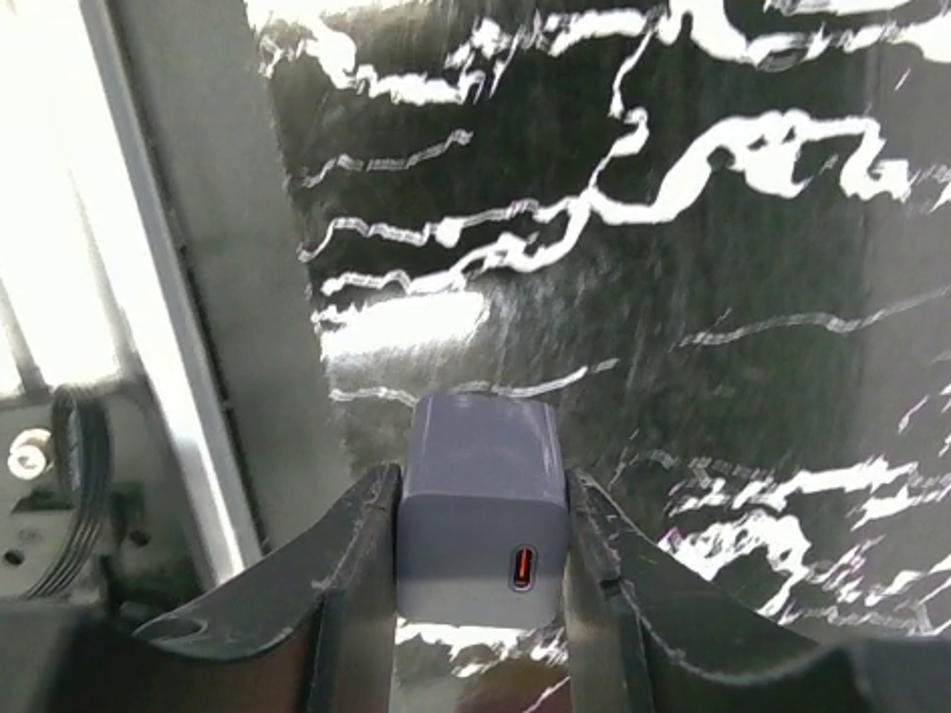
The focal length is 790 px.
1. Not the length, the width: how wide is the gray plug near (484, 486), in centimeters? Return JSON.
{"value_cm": 2.6}
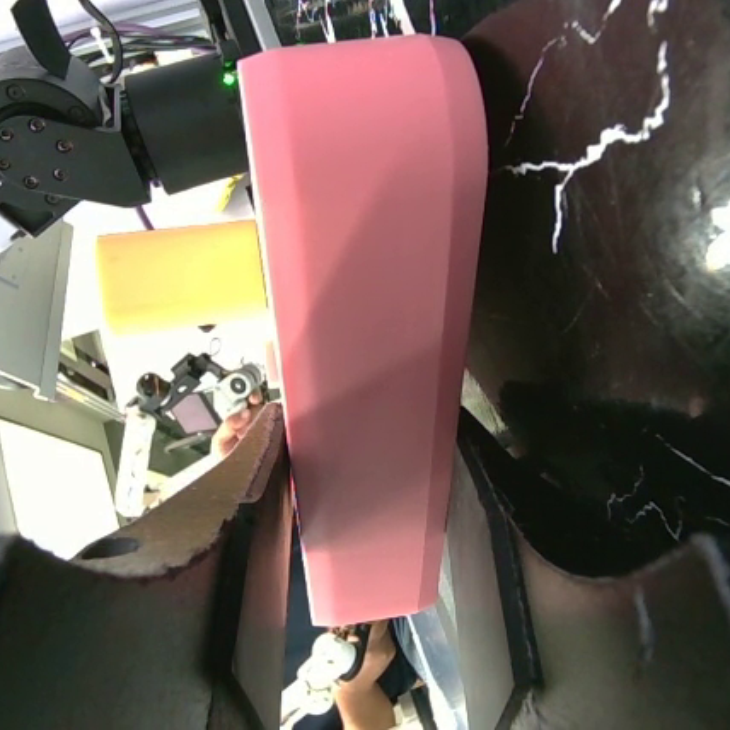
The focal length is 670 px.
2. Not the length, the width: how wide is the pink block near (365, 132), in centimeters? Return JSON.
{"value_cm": 2.8}
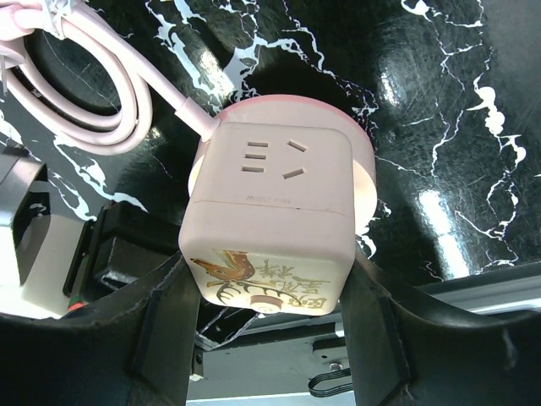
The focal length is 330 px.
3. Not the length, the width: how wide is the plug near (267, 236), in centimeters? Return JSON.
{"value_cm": 5.8}
